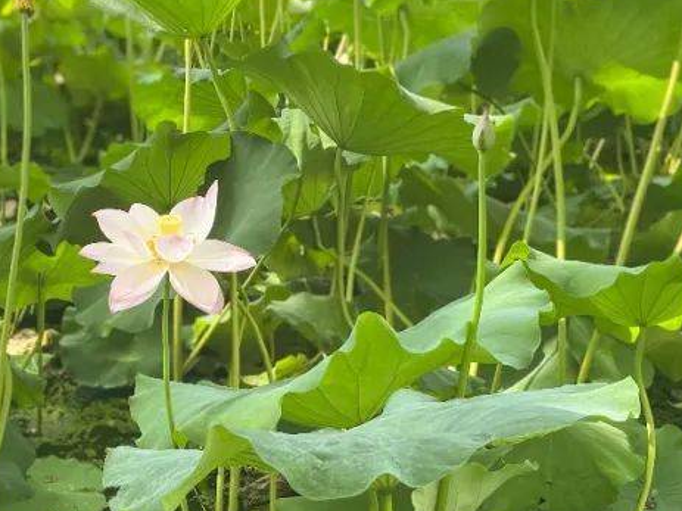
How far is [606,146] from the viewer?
215 centimetres

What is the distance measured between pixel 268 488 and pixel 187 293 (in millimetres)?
552

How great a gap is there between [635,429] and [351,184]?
390mm

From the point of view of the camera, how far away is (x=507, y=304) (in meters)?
0.95

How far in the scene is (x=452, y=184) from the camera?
1505 millimetres

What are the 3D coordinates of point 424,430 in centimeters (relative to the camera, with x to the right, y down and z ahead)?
(5, 9, 74)

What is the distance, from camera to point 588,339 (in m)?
1.25

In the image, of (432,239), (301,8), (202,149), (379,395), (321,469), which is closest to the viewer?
(321,469)

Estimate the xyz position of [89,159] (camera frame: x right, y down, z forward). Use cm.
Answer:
(-42, -16, 223)

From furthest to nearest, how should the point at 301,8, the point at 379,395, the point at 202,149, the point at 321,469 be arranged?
the point at 301,8
the point at 202,149
the point at 379,395
the point at 321,469

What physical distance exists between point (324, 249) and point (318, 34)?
410 mm

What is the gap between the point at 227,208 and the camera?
1204 mm

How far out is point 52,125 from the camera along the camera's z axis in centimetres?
207

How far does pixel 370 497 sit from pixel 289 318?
0.43m

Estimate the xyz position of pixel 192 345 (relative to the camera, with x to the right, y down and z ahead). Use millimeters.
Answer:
(-157, 95, 1421)

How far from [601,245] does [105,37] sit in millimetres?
1368

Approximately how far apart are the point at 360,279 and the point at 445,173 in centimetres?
32

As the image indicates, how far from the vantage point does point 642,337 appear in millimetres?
1086

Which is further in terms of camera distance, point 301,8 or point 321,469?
point 301,8

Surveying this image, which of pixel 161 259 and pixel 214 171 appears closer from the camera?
pixel 161 259

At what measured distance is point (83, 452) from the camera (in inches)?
55.0

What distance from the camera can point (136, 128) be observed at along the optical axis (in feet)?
6.07
